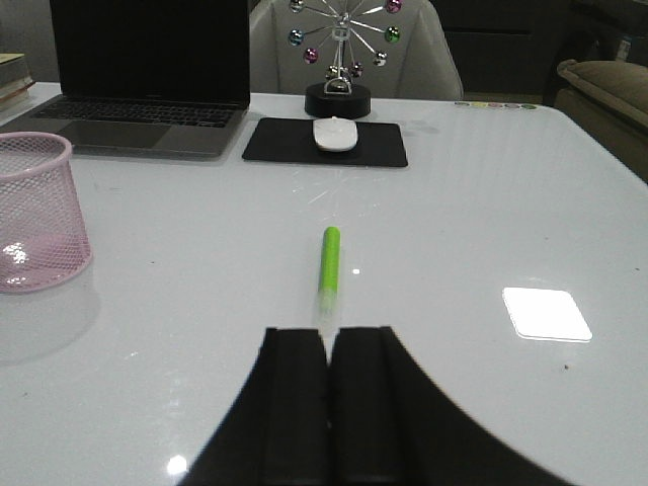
The spot at pixel x=216, y=25 sits 75 cm from the camera.
The camera sees the green marker located at x=329, y=265 at a depth of 41 cm.
The camera is separated from the spot at pixel x=473, y=108 by 83 cm.
